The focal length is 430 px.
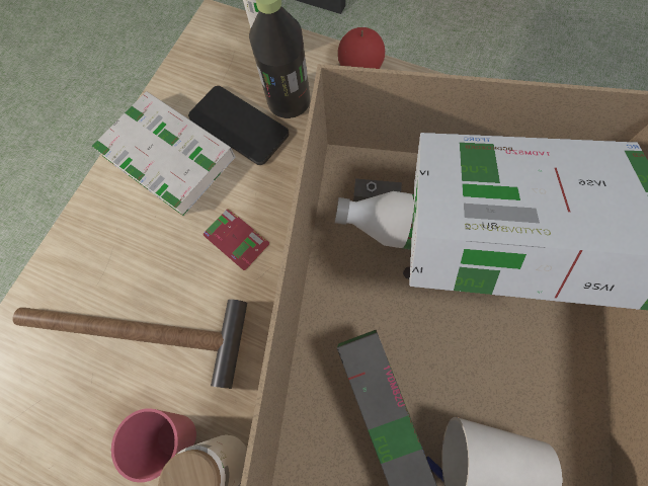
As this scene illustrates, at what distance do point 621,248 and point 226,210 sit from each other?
0.484 m

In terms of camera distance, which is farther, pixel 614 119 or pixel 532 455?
pixel 614 119

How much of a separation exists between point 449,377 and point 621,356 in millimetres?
200

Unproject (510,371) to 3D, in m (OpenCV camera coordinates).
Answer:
(0.235, 0.161, 0.546)

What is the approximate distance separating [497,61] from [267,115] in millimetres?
1162

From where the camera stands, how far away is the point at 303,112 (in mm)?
688

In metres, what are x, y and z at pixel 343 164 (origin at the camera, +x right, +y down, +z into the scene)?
(0.030, -0.118, 0.652)

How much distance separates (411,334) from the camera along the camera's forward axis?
567 mm

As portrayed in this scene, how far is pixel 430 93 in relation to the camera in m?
0.521

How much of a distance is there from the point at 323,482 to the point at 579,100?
53.4cm

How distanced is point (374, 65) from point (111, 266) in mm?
487

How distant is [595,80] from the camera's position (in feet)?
4.805

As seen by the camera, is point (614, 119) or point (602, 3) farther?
point (602, 3)

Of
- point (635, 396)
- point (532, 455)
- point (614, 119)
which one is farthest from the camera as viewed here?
point (614, 119)

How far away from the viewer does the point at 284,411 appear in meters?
0.544

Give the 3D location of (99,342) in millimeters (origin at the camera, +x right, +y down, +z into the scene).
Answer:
(-303, 135, 588)

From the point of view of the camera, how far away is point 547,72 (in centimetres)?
148.5

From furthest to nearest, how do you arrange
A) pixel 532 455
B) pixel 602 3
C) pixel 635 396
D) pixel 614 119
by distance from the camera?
pixel 602 3, pixel 614 119, pixel 635 396, pixel 532 455

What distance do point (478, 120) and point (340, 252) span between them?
0.249m

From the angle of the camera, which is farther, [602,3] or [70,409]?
[602,3]

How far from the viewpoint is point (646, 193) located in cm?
37.8

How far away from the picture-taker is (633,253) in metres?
0.332

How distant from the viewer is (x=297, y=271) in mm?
512
